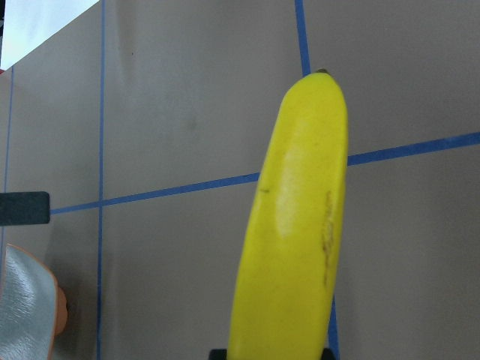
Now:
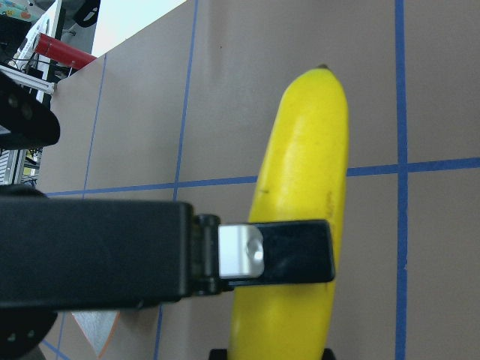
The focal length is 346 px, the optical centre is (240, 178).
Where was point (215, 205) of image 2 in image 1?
[143, 221]
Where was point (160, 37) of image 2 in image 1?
[69, 46]
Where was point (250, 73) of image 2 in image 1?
[165, 80]
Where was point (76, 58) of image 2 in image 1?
out of view
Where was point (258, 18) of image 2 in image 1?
[166, 22]
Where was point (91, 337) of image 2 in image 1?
out of view
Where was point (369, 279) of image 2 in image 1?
hidden
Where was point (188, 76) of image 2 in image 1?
[102, 86]
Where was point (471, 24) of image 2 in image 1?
[364, 20]
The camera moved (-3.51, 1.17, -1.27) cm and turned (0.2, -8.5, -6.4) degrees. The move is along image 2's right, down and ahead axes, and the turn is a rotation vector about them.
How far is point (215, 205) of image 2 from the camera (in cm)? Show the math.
In image 1: (143, 221)
Lens distortion: small
With the camera's turn undone = (143, 221) rotated by (-0.2, 8.5, 6.4) degrees = (192, 213)
Shift in x = 192 - 215 = -23 px
Pixels from centre = 192 - 240 = -48 px
Depth = (focal length * move right - pixels from centre * move ahead) / shift = (346 * (-3.51) - (-48) * (-1.27)) / (-23) = (-1214.46 - 60.96) / (-23) = -1275.42 / (-23) = 55.5 cm
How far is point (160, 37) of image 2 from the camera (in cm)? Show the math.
In image 1: (69, 46)
Lens distortion: small
With the camera's turn undone = (69, 46) rotated by (-0.2, 8.5, 6.4) degrees = (143, 40)
Shift in x = 143 - 160 = -17 px
Pixels from centre = 143 - 240 = -97 px
Depth = (focal length * move right - pixels from centre * move ahead) / shift = (346 * (-3.51) - (-97) * (-1.27)) / (-17) = (-1214.46 - 123.19) / (-17) = -1337.65 / (-17) = 78.7 cm
